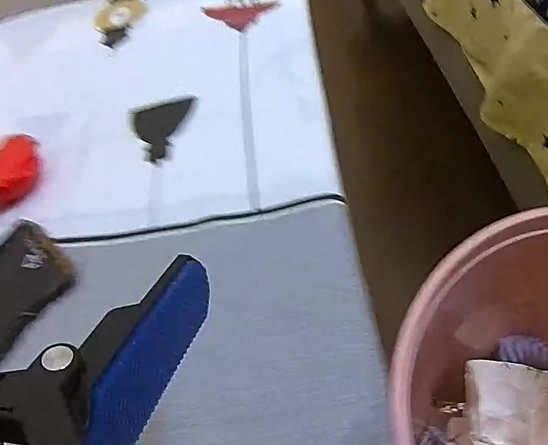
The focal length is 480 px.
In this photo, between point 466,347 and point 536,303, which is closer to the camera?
point 536,303

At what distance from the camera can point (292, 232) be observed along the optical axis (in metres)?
0.28

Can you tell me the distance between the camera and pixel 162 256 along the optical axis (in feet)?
0.92

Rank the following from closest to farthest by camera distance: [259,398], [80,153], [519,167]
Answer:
1. [259,398]
2. [80,153]
3. [519,167]

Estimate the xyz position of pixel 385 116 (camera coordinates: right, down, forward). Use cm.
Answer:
(21.1, -20.3, 87.8)

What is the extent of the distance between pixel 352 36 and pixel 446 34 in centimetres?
46.9

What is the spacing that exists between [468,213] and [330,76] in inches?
16.84

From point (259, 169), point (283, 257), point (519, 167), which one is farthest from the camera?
point (519, 167)

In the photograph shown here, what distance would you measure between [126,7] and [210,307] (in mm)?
357

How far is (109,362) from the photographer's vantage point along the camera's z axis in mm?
82

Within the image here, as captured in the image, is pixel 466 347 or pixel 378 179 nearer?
pixel 466 347

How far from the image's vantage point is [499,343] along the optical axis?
1.212 feet

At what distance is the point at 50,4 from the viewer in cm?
82.2

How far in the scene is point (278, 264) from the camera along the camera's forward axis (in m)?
0.27

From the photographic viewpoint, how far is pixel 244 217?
0.950ft

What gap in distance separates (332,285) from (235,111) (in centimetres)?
15.9

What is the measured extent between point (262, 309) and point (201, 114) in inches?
6.55

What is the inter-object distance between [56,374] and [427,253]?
26.54 inches

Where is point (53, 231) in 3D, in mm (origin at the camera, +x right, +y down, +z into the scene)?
(-152, 13, 302)

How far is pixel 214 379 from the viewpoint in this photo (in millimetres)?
232

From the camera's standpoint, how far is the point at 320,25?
1.08 meters

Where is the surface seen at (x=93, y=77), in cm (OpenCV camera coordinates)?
(-17.1, -12.0, 40.2)

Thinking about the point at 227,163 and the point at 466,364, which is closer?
the point at 227,163
